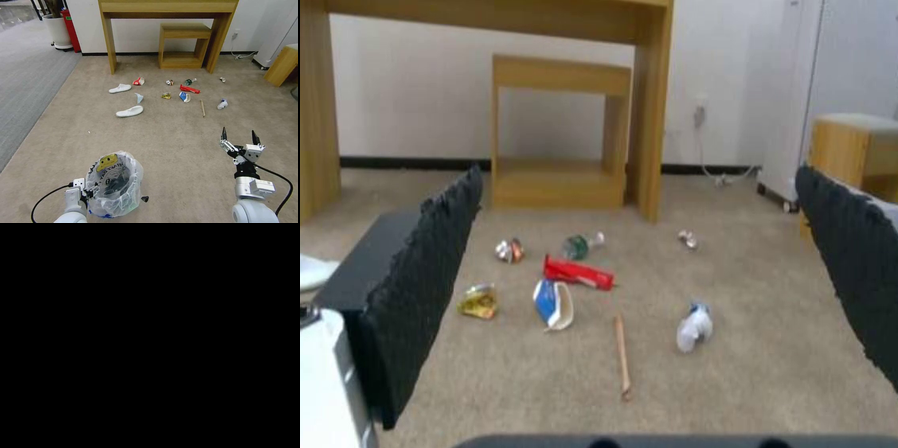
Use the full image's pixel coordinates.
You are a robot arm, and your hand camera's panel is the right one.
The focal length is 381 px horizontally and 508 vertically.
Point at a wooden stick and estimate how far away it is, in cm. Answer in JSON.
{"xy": [620, 353], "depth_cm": 88.1}
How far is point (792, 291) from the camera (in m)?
1.235
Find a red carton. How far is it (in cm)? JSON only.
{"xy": [578, 272], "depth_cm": 113.4}
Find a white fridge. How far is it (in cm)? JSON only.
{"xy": [840, 48], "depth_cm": 174.1}
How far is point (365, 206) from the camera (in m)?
1.477
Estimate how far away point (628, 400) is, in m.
0.784
